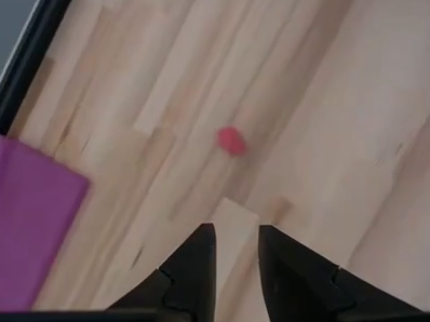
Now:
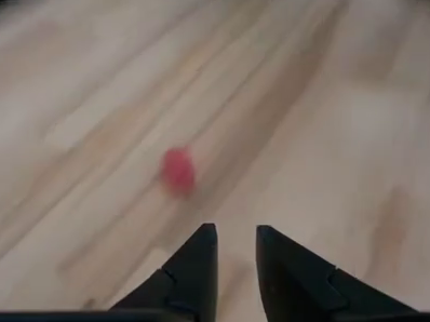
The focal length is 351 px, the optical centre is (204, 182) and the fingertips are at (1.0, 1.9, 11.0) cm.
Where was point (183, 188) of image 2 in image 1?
[237, 151]
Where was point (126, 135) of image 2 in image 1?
[188, 110]
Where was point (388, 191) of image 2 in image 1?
[426, 111]
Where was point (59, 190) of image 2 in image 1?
[155, 166]
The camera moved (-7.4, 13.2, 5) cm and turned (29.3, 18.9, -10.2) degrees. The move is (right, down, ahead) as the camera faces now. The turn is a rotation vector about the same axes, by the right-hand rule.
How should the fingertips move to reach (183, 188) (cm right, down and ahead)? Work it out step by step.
Same point in image 1: (237, 151)
Lens distortion: small
Without the rotation = (237, 151) rotated by (-29.3, -18.9, 10.2) degrees = (103, 338)
Parallax in y = 338 − 188 = 150 px
Pixels from centre = 338 − 182 = 156 px
Depth = (focal length × move down − pixels from centre × move ahead) / parallax = (351 × 13.2 − 156 × 5) / 150 = (4633.2 − 780) / 150 = 3853.2 / 150 = 25.7 cm
Right of the camera = (x − centre x) × depth / focal length = (183 − 204) × 25.7 / 351 = -1.5 cm
Down from the camera = (y − centre y) × depth / focal length = (188 − 182) × 25.7 / 351 = 0.4 cm
Offset = (right, down, depth) − fingertips = (-1.5, 0.4, 25.7) − (1.0, 1.9, 11.0) = (-2.5, -1.5, 14.7) cm
Would the fingertips close on that exact spot? no
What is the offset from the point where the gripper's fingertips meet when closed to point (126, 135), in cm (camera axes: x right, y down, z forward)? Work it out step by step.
Same point in image 1: (188, 110)
Lens distortion: small
Without the rotation = (188, 110) rotated by (-29.3, -18.9, 10.2) degrees = (59, 283)
Parallax in y = 283 − 135 = 148 px
Pixels from centre = 283 − 182 = 101 px
Depth = (focal length × move down − pixels from centre × move ahead) / parallax = (351 × 13.2 − 101 × 5) / 148 = (4633.2 − 505) / 148 = 4128.2 / 148 = 27.9 cm
Right of the camera = (x − centre x) × depth / focal length = (126 − 204) × 27.9 / 351 = -6.2 cm
Down from the camera = (y − centre y) × depth / focal length = (135 − 182) × 27.9 / 351 = -3.7 cm
Offset = (right, down, depth) − fingertips = (-6.2, -3.7, 27.9) − (1.0, 1.9, 11.0) = (-7.2, -5.6, 16.9) cm
Would the fingertips close on that exact spot? no
